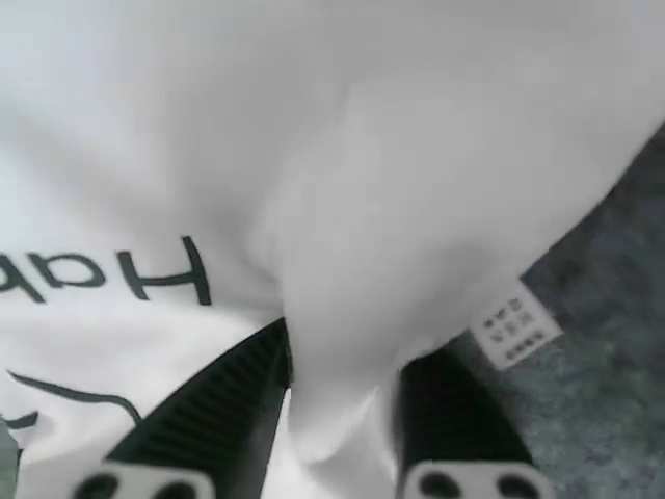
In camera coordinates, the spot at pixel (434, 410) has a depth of 125 millimetres.
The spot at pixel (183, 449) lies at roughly 109 millimetres from the camera.
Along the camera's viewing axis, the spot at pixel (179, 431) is 113 millimetres out.
